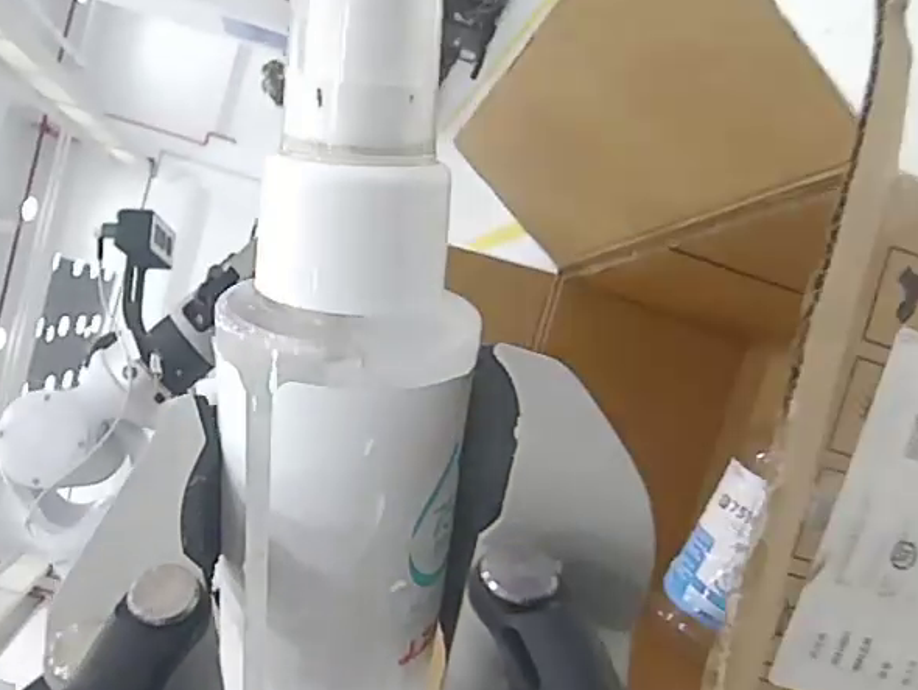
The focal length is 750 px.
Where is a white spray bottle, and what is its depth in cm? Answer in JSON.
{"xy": [346, 348], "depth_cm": 9.7}
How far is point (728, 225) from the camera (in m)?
0.330
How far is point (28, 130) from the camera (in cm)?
700.4
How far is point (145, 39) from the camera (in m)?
6.871
